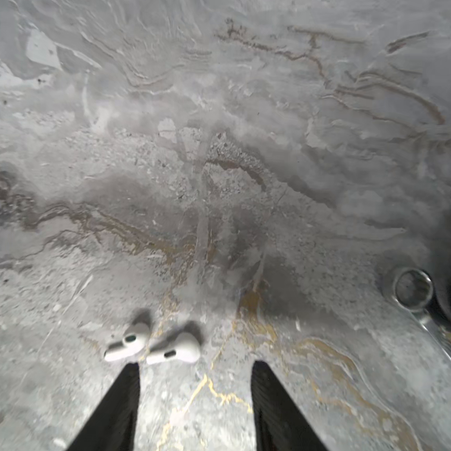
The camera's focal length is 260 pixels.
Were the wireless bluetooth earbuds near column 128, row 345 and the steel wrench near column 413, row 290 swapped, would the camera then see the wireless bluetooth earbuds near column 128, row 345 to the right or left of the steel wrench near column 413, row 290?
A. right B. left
A.

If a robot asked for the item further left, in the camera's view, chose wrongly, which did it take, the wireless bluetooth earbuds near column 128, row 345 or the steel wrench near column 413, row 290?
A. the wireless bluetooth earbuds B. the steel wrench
B.

